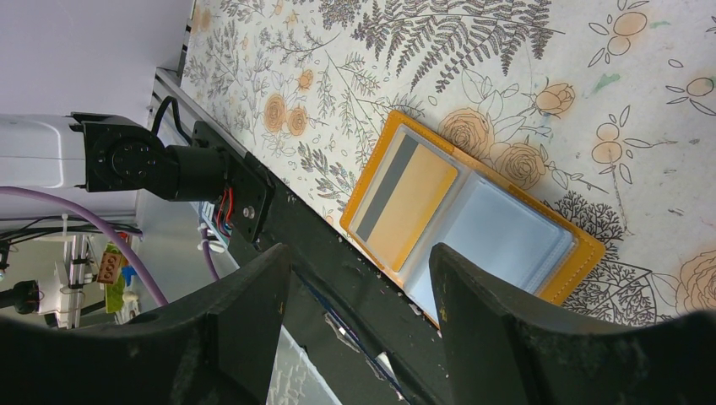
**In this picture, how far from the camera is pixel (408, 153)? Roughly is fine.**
It's about 25 cm away.

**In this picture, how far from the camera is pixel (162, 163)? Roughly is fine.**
It's about 36 cm away.

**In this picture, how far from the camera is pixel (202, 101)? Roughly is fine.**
It's about 49 cm away.

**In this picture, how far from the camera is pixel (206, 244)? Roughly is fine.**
It's about 47 cm away.

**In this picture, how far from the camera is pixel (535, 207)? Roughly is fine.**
It's about 20 cm away.

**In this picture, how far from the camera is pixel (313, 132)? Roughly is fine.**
It's about 33 cm away.

